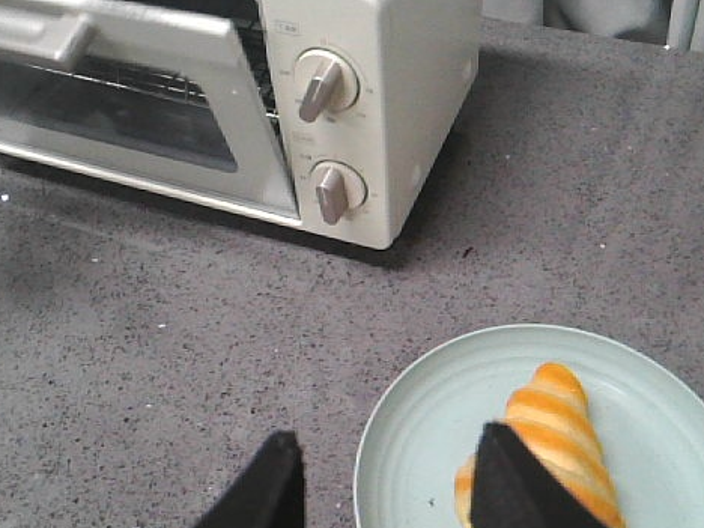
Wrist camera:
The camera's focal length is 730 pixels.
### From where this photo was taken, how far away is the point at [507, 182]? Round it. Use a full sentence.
Seen from the camera, the point at [507, 182] lies at a depth of 54 cm.

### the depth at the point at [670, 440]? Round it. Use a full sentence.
By my estimate, the point at [670, 440] is 39 cm from the camera.

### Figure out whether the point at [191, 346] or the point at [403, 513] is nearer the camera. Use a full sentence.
Checking the point at [403, 513] against the point at [191, 346], the one with less depth is the point at [403, 513].

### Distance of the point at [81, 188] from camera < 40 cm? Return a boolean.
false

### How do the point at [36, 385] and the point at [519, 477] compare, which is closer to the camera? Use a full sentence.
Of the point at [36, 385] and the point at [519, 477], the lower depth value goes to the point at [519, 477].

